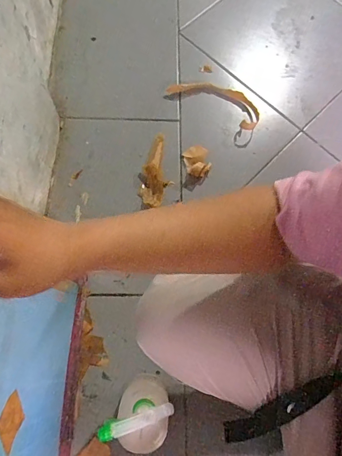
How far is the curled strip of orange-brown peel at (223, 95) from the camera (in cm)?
84.5
